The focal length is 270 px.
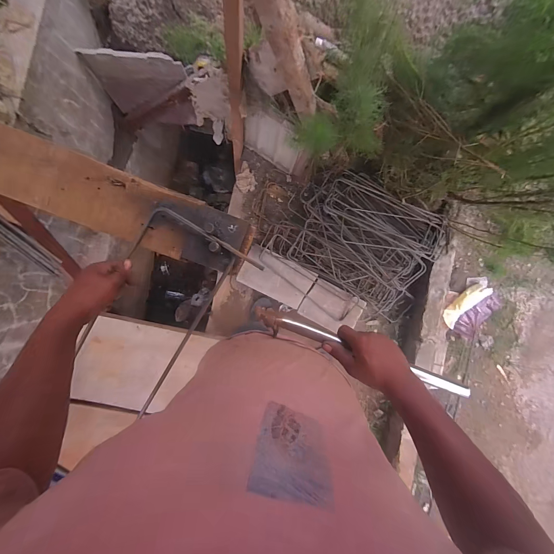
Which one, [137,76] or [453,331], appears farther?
[453,331]

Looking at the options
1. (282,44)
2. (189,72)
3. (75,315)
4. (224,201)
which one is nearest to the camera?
(75,315)

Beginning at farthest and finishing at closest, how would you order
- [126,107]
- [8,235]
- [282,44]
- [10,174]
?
[126,107] → [8,235] → [282,44] → [10,174]

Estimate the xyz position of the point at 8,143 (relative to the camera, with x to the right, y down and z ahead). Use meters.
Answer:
(-0.442, -0.221, 0.443)

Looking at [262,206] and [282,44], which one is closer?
[282,44]

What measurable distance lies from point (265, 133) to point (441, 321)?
3.742 feet

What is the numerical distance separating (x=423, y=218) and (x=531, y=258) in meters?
0.564

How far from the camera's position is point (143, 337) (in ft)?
4.275

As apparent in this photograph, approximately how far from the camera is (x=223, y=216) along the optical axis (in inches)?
18.26

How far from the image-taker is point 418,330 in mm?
1210

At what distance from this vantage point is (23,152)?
1.464 ft

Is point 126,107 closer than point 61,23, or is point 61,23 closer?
point 61,23

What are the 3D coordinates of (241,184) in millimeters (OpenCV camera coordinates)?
(-172, -453, 1310)

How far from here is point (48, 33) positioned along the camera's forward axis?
35.00 inches

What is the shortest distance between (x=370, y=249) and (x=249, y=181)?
657 millimetres

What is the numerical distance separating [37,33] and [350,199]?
1189 mm

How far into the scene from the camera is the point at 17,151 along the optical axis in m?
0.445

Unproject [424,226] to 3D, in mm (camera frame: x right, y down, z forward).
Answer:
(618, -211, 1120)

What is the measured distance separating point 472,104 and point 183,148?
1.492 m

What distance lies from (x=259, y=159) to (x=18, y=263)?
1.040 meters

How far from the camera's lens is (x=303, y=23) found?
849mm

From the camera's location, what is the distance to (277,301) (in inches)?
52.75

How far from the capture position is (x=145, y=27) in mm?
979
